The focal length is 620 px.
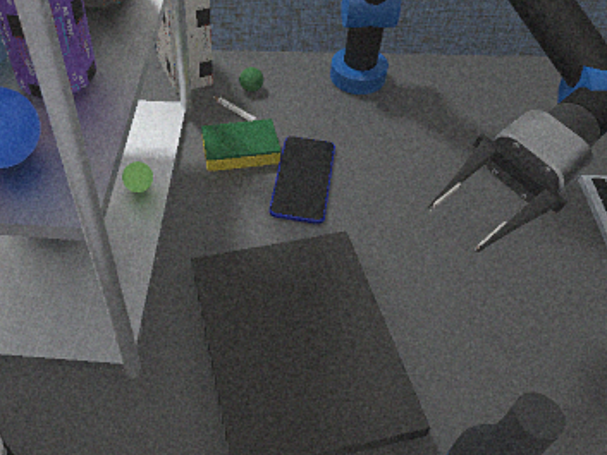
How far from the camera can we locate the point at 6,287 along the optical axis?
68.3 centimetres

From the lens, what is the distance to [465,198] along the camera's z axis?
2.772 ft

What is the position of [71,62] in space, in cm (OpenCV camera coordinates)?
(-20.8, -14.8, 52.6)

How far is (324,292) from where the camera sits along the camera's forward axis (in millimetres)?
711

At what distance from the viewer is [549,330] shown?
73.3 centimetres

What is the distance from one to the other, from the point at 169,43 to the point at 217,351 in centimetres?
46.3

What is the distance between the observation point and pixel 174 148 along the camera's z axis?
2.754 ft

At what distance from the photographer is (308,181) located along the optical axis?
83.1 cm

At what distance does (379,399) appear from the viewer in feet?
2.104

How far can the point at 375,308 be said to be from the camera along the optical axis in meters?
0.704

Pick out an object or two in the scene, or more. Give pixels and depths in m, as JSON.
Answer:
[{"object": "box", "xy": [301, 356], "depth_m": 0.661}, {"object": "sponge", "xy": [239, 145], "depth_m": 0.837}]

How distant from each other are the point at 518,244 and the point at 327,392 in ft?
1.061

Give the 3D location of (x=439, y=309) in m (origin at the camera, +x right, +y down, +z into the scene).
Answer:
(0.151, 0.091, 0.736)
